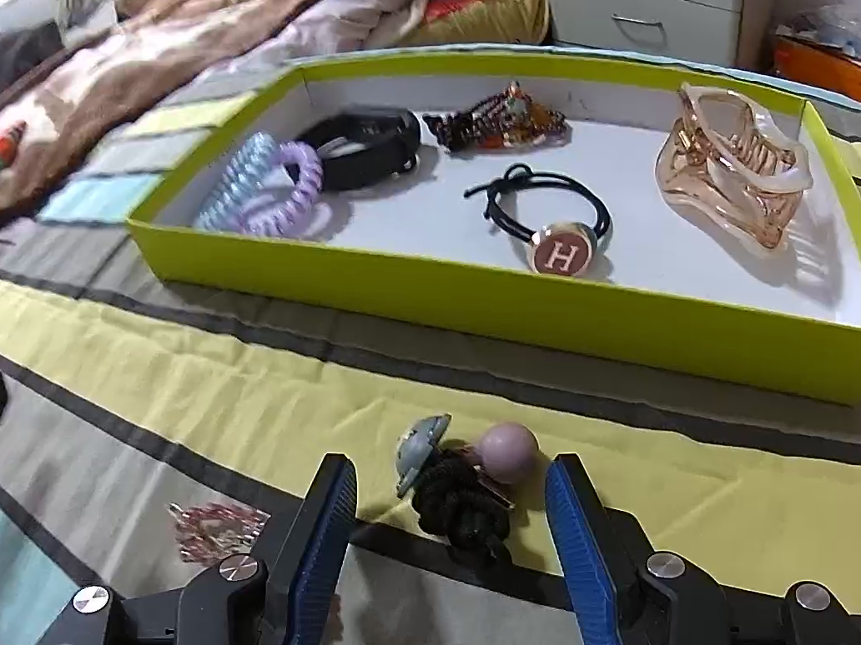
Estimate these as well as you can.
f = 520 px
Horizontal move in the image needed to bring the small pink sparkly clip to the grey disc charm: right.
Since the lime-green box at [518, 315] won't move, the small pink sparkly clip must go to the right in the image to meet it.
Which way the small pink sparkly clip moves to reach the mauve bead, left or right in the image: right.
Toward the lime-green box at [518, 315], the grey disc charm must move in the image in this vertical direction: up.
